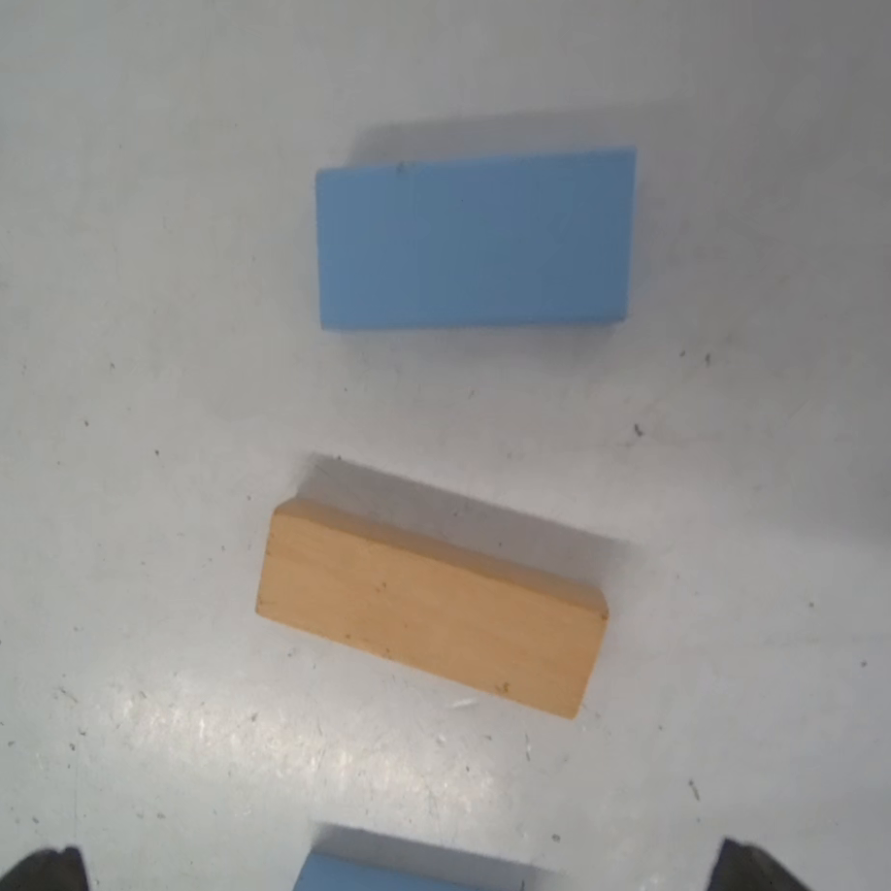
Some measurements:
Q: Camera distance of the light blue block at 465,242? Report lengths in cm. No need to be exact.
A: The camera is 13 cm from the light blue block at 465,242.
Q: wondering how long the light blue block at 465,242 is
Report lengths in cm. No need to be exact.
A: About 6 cm, I think.
